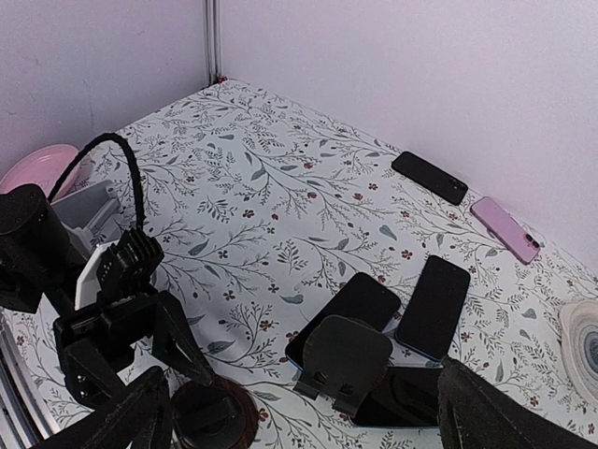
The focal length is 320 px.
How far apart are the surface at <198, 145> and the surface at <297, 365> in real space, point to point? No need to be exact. ~432 millimeters
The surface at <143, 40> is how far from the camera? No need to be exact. ~587 millimeters
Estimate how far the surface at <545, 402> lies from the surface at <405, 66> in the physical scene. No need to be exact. ~573 millimeters
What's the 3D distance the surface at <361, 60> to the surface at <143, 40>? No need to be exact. ~488 millimeters
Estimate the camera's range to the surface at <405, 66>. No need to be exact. ~503 millimeters
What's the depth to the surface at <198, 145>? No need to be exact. ~567 millimeters
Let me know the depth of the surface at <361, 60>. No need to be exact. ~550 millimeters
